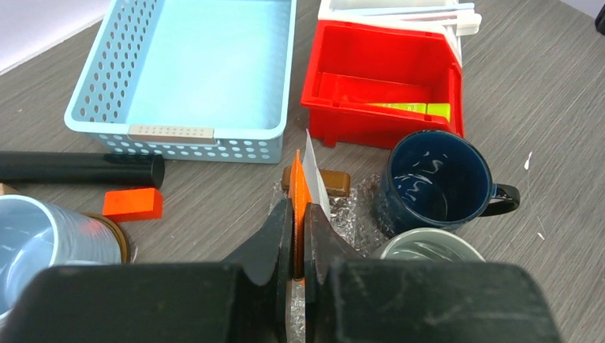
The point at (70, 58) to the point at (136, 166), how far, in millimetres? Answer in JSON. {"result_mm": 229}
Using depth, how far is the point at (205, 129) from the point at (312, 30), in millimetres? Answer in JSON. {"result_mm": 258}
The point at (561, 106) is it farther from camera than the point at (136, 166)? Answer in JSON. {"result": true}
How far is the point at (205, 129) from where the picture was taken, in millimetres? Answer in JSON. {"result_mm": 312}
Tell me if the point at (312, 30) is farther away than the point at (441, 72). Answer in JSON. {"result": true}
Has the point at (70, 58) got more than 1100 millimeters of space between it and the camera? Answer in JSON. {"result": false}
